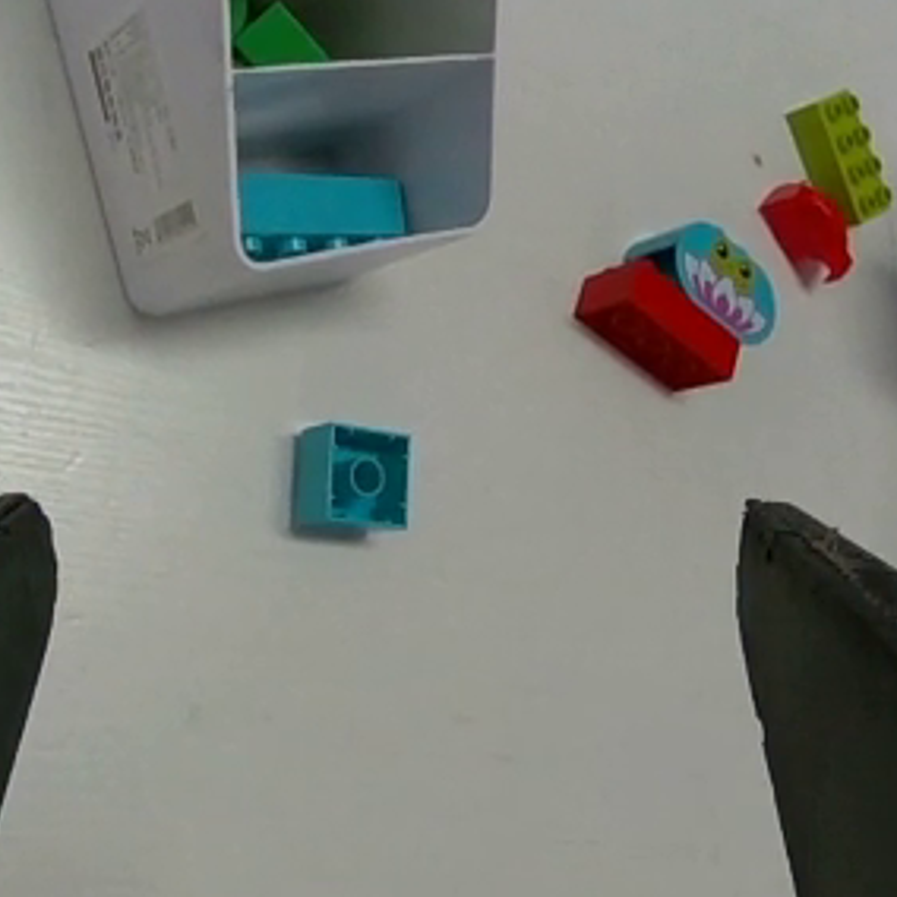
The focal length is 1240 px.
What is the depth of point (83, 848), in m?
0.349
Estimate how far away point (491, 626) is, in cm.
45.0
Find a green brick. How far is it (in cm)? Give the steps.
Position in the image: (832, 140)
Edge pixels: (818, 101), (865, 218)
Apparent size = √((865 − 818)² + (218 − 101)²) = 126 px
Real size ≈ 6.1 cm
Distance = focal length × real size / apparent size = 1240 × 6.1 / 126 = 60.0 cm
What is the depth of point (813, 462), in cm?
57.9
